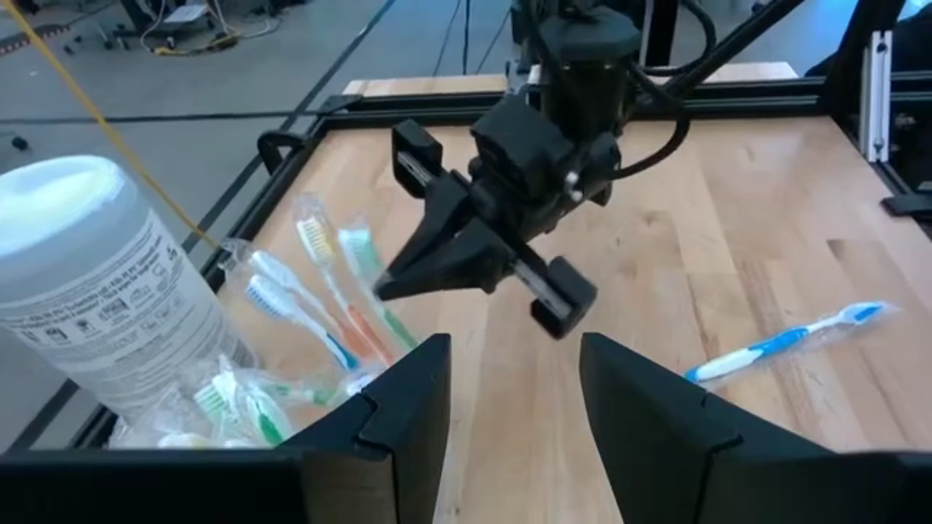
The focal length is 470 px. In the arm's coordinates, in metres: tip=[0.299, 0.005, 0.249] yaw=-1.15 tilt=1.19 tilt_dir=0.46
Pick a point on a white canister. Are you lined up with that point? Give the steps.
White canister: pixel (88, 291)
Spot straight below the gripper: below the image
Offset right in the image ≈ -0.240 m
Offset up in the image ≈ 0.120 m
Image right, in the arm's axes = (cos(yaw), sin(yaw)) = (cos(-1.15), sin(-1.15)) = (0.408, -0.913)
Image up, in the arm's axes = (-sin(yaw), cos(yaw)) = (0.913, 0.408)
Move = offset right · image right + offset up · image up = -0.240 · (0.408, -0.913) + 0.120 · (0.913, 0.408) = (0.012, 0.268) m
New position = tip + move = (0.299, 0.005) + (0.012, 0.268) = (0.311, 0.273) m
Length of the move = √(0.012² + 0.268²) = 0.268 m
Lined up (within 0.02 m)? 0.268 ≥ 0.02, so no
